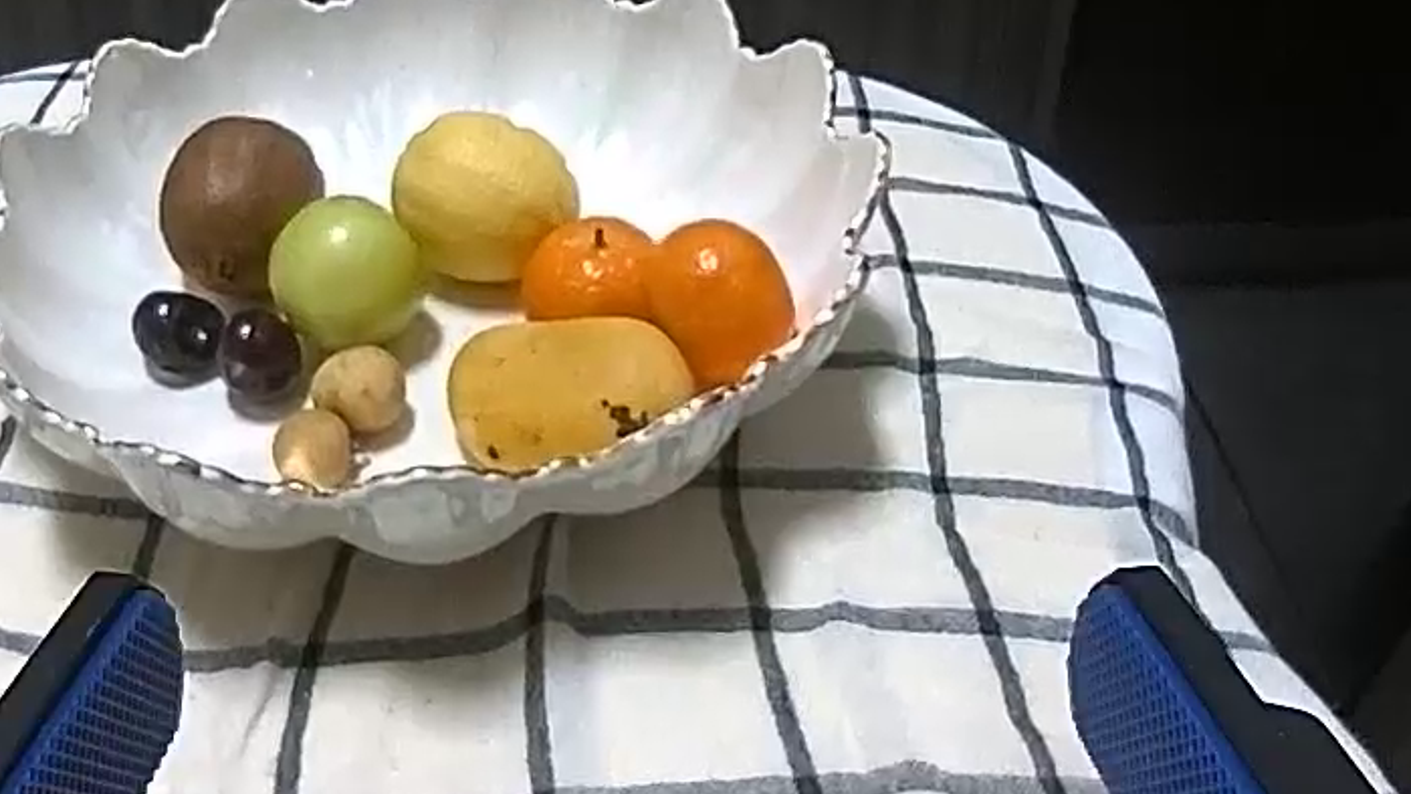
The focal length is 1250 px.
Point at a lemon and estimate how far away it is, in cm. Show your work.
Location: (485, 194)
Edge pixels: (408, 139), (536, 247)
Span in pixels = √((536 − 408)² + (247 − 139)²) = 167 px
True span ≈ 5.4 cm
Depth = focal length × true span / span in pixels = 1250 × 5.4 / 167 = 40.4 cm
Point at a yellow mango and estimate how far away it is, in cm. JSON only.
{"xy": [570, 392], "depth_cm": 31.4}
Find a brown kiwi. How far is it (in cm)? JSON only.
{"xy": [237, 205], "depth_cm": 38.1}
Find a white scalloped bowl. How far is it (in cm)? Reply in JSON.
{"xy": [606, 59], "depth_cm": 47.2}
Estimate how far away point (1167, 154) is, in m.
0.818
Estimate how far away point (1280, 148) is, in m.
0.657
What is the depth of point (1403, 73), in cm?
52.5
